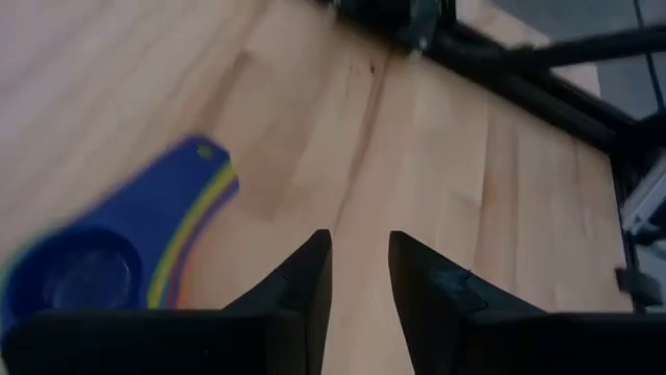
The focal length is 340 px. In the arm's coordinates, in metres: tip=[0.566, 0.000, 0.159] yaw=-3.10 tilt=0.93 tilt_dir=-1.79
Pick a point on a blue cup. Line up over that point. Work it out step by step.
Blue cup: pixel (99, 276)
Spot straight below the gripper: (278, 325)
Gap right in the picture ≈ -0.101 m
Gap up in the picture ≈ 0.007 m
Picture right, in the arm's axes = (cos(yaw), sin(yaw)) = (cos(-3.10), sin(-3.10)) = (-0.999, -0.042)
Picture up, in the arm's axes = (-sin(yaw), cos(yaw)) = (0.042, -0.999)
Move = gap right * picture right + gap up * picture up = -0.101 * (-0.999, -0.042) + 0.007 * (0.042, -0.999) = (0.101, -0.003) m
New position = tip + move = (0.566, 0.000) + (0.101, -0.003) = (0.667, -0.003) m
Length of the move = sqrt(0.101^2 + (-0.003)^2) = 0.101 m
Already lined up (within 0.02 m)? 0.101 >= 0.02, so no
